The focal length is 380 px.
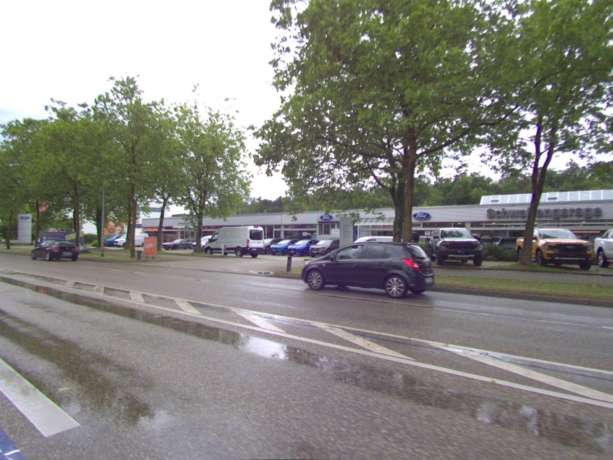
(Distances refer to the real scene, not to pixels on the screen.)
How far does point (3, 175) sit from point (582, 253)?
43253mm

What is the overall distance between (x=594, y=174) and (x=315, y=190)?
463 inches

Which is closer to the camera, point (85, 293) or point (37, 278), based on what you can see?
point (85, 293)

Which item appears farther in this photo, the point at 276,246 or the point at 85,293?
the point at 276,246

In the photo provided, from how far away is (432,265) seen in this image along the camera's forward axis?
9400 millimetres

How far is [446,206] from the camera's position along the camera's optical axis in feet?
109

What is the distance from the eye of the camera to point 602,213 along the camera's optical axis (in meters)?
27.2

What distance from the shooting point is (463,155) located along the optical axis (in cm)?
1861

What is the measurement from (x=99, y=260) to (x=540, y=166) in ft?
84.0

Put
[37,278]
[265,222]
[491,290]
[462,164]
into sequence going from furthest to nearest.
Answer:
1. [265,222]
2. [462,164]
3. [37,278]
4. [491,290]

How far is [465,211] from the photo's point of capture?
32326 mm

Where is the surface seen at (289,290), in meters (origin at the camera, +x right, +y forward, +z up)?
(-0.50, 11.19, -1.72)

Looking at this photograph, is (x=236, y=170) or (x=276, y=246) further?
(x=276, y=246)

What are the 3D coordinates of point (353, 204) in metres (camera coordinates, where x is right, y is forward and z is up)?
(2.14, 17.73, 1.15)

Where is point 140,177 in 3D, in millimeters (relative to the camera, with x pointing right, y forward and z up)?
(-10611, 23743, 3267)

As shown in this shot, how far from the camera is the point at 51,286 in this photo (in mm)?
11299

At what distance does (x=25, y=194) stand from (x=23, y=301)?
30548 millimetres

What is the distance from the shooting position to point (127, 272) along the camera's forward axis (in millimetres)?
16530

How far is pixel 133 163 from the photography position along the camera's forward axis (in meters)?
25.5

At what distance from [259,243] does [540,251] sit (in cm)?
1950

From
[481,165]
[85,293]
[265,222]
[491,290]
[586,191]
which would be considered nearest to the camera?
[85,293]

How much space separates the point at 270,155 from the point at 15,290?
9.23 m

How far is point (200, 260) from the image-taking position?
82.1ft
